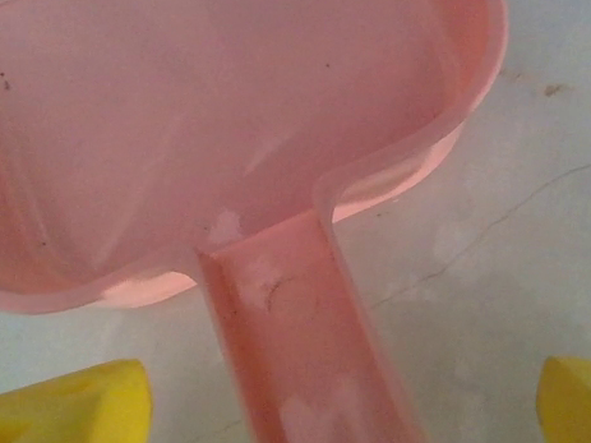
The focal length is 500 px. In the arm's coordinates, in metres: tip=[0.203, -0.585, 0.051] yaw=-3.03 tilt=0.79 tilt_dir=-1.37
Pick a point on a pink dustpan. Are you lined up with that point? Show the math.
Pink dustpan: at (165, 96)
Spot straight below the gripper: (352, 381)
Gap right in the image ~ -0.052 m
Gap up in the image ~ 0.076 m
Image right, in the arm's axes = (cos(yaw), sin(yaw)) = (cos(-3.03), sin(-3.03)) = (-0.994, -0.111)
Image up, in the arm's axes = (-sin(yaw), cos(yaw)) = (0.111, -0.994)
Move = gap right * image right + gap up * image up = -0.052 * (-0.994, -0.111) + 0.076 * (0.111, -0.994) = (0.060, -0.070) m
Goal = tip + move = (0.203, -0.585) + (0.060, -0.070) = (0.263, -0.655) m
Length of the move = sqrt(0.060**2 + (-0.070)**2) = 0.092 m
Lined up (within 0.02 m)? 0.092 >= 0.02, so no
